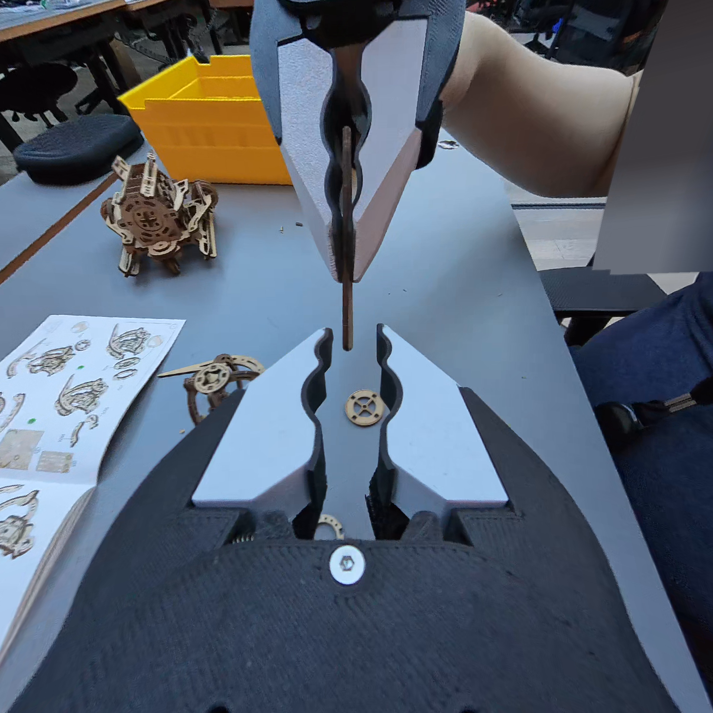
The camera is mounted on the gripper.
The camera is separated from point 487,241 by 13.7 in.
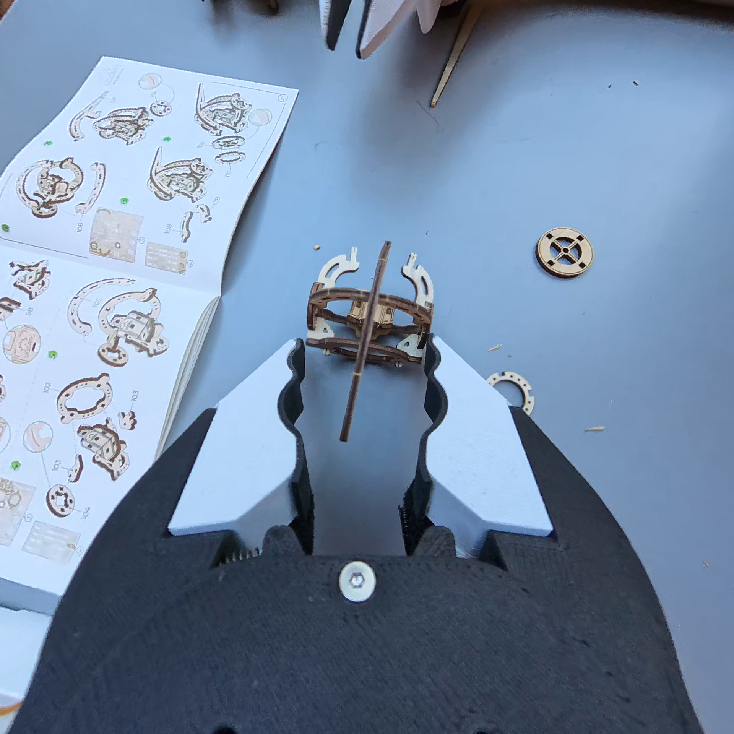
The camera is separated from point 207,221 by 6.7 in.
